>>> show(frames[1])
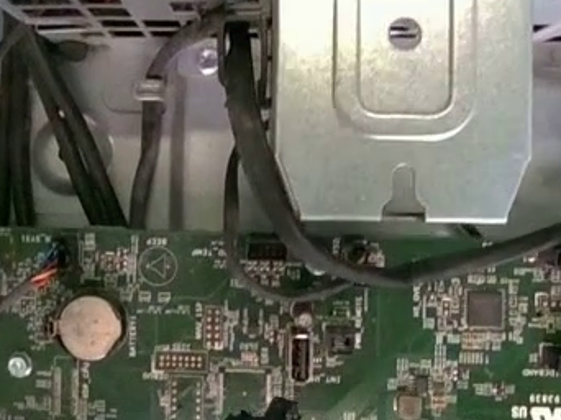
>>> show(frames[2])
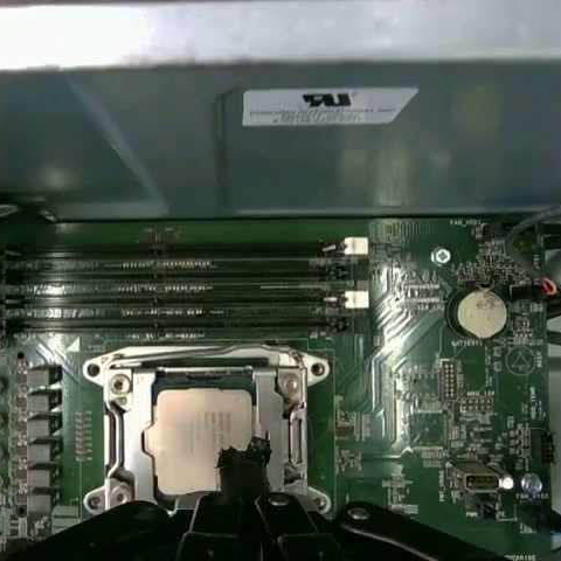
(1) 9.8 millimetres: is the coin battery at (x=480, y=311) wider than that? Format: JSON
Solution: {"result": true}
